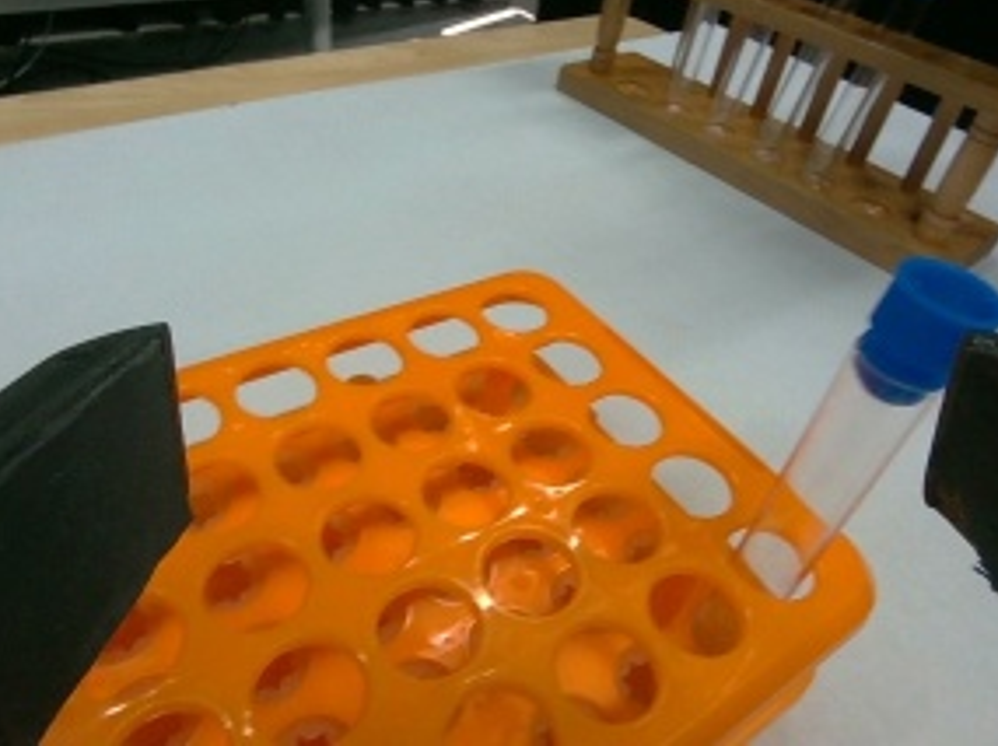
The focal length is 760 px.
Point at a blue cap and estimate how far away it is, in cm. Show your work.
Location: (936, 320)
Endpoints: (881, 369), (970, 275)
Span in the image = √((970 - 881)² + (369 - 275)²) = 129 px
Real span ≈ 1.9 cm
Depth = focal length × real span / span in the image = 760 × 1.9 / 129 = 11.2 cm
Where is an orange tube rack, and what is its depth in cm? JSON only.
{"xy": [474, 520], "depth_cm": 15.5}
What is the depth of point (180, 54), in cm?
193.1
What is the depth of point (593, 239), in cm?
33.2
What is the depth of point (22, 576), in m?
0.062
